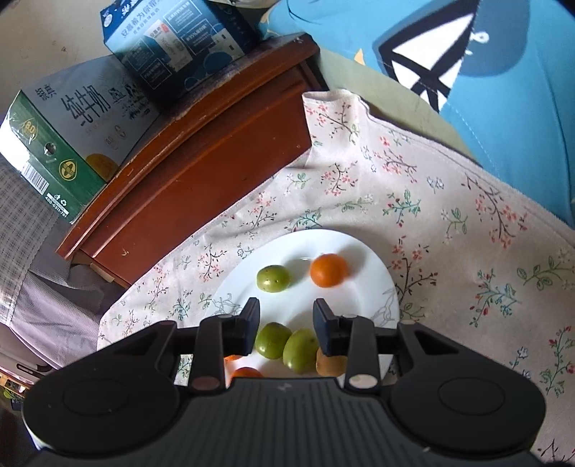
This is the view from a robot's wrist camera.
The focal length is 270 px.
Depth-wise, which is further back, the white plate or the floral cloth? Use a full sentence. For the white plate versus the floral cloth, the deeper object is the white plate.
What's the range from the camera to the orange at (328, 269)? Use mm. Tell me briefly. Measured from the camera, the orange at (328, 269) is 230mm away.
The orange at (328, 269) — how wide is it in reality? Use mm. Tell me briefly. The width of the orange at (328, 269) is 34mm.
Find the real distance, not the image one, between the orange at (328, 269) and the floral cloth at (480, 263). Use mm. Use a full sentence. The distance of the orange at (328, 269) from the floral cloth at (480, 263) is about 130mm.
